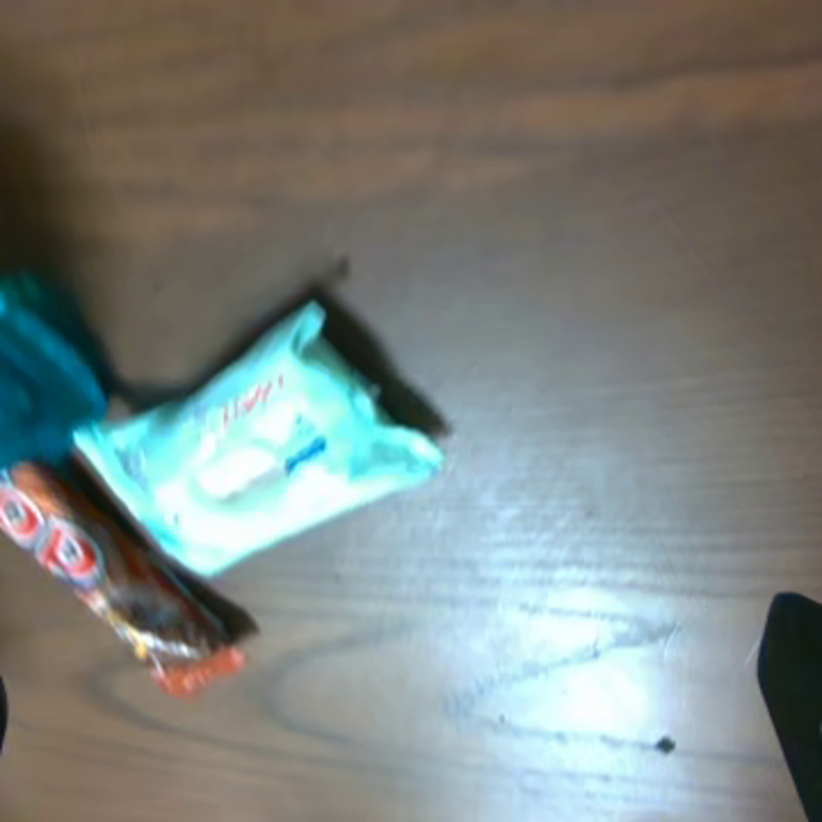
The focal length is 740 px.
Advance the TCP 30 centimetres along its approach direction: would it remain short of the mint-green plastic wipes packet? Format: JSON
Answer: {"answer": false}
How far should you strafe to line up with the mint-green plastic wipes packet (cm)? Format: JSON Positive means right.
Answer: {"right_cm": -4.1}
